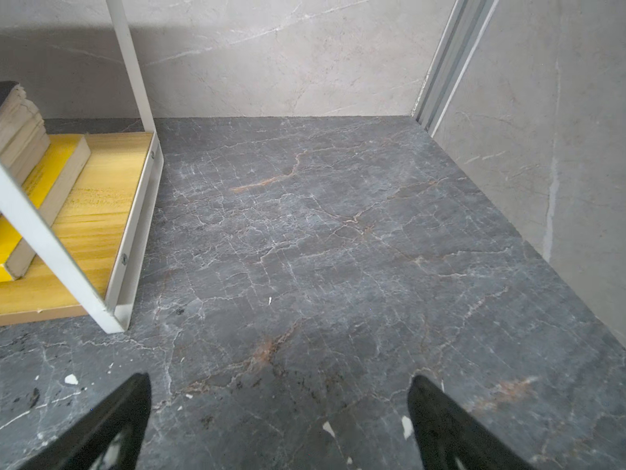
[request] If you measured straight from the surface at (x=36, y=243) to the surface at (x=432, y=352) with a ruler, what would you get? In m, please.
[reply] about 0.240m
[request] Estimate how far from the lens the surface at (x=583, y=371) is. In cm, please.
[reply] about 20.9cm
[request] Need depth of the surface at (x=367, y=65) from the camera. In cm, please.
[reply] about 41.2cm
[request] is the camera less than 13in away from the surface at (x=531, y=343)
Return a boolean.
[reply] true
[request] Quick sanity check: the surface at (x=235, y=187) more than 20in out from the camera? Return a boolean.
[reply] false
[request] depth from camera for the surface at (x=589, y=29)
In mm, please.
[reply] about 295mm
